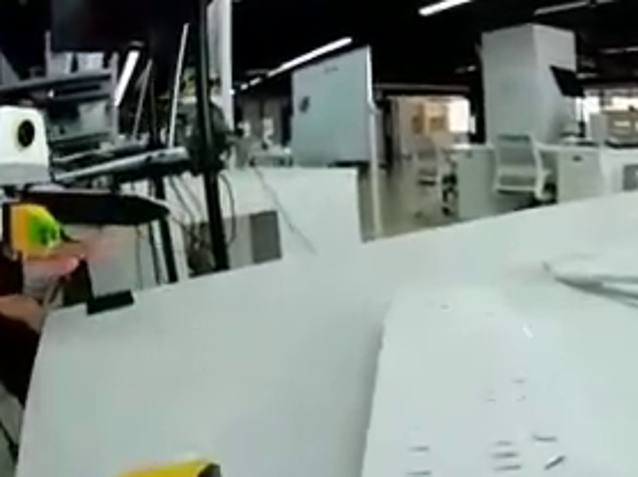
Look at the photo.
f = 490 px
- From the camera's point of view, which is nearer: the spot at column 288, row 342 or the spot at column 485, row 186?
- The spot at column 288, row 342.
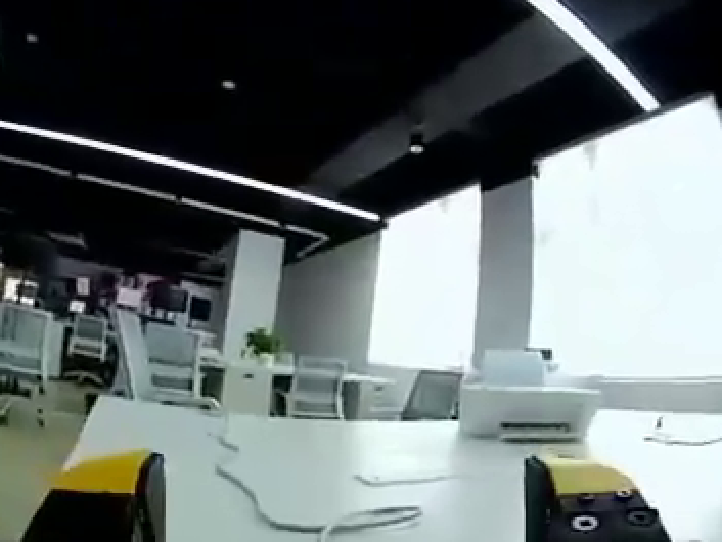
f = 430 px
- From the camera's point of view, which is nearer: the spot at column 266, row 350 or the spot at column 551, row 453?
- The spot at column 551, row 453.
